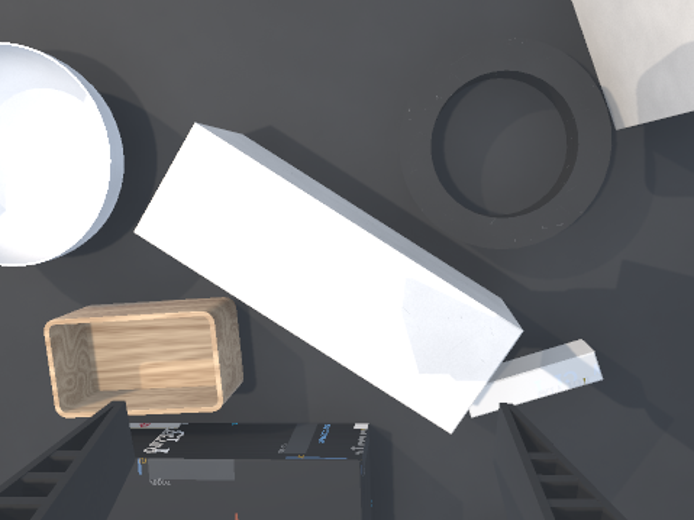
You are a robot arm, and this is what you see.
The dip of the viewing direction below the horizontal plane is 79 deg.
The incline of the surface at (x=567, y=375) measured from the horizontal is 0 deg.
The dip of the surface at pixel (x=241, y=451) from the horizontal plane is 90 deg.
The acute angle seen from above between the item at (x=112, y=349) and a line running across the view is 5 deg.
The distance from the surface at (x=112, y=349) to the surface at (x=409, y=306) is 0.20 metres.
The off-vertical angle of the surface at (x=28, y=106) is 90 deg.
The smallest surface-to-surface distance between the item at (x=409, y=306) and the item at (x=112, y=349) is 0.03 metres.
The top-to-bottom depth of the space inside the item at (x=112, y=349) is 0.04 metres.
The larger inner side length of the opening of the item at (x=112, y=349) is 0.09 metres.
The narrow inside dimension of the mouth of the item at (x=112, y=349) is 0.05 metres.
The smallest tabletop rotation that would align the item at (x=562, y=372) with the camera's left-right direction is 19 deg.
